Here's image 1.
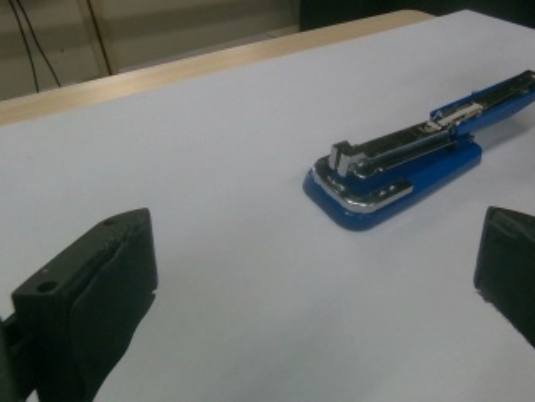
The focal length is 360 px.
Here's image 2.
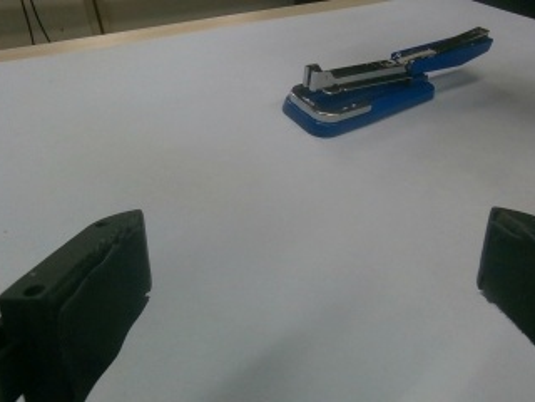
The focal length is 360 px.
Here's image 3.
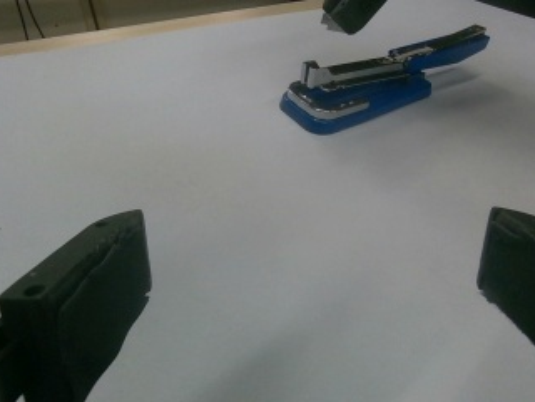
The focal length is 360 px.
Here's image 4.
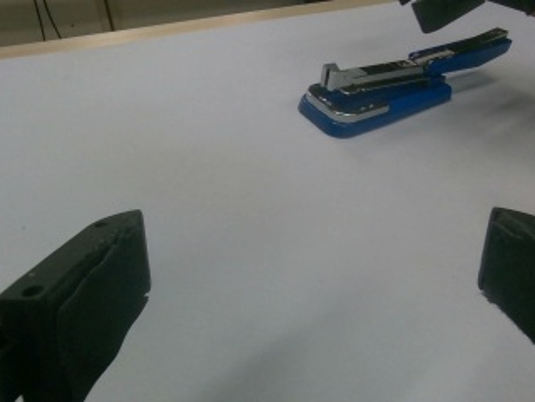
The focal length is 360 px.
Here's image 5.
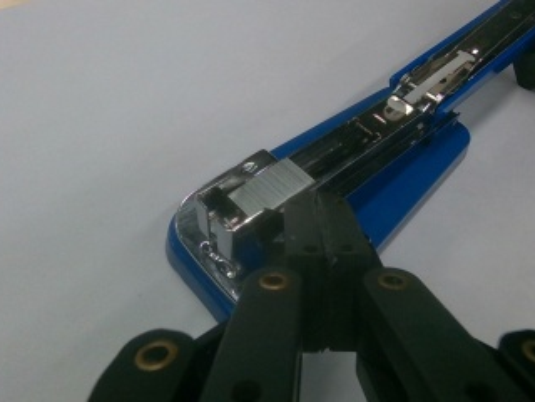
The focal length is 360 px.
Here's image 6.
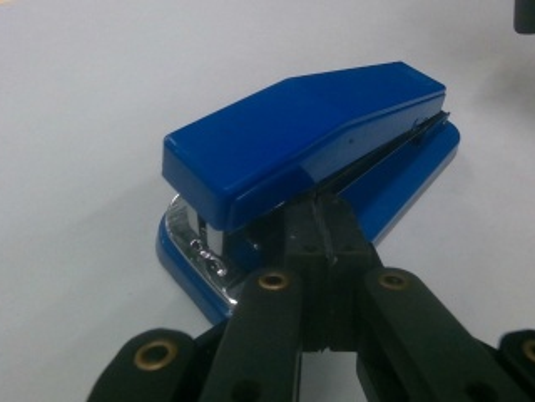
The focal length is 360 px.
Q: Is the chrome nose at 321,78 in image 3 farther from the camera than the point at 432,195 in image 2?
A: yep
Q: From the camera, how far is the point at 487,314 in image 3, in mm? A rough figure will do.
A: 164 mm
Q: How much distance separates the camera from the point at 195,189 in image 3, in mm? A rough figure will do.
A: 217 mm
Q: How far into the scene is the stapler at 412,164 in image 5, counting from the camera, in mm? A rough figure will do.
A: 143 mm
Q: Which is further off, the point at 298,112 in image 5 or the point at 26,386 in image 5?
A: the point at 298,112 in image 5
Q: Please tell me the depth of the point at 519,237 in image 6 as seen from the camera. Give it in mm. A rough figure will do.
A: 141 mm
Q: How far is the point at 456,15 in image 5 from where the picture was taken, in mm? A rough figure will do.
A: 244 mm
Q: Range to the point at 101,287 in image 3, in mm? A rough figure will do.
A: 70 mm
